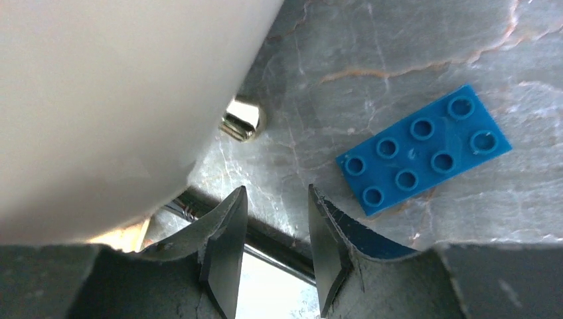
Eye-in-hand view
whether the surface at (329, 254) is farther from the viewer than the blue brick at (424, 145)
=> no
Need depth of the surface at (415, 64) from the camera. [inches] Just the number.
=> 5.2
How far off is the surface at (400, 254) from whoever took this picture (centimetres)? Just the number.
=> 6.7
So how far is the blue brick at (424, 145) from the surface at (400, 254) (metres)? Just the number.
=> 0.071
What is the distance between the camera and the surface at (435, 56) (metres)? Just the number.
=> 0.127
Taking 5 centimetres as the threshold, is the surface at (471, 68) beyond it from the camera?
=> yes
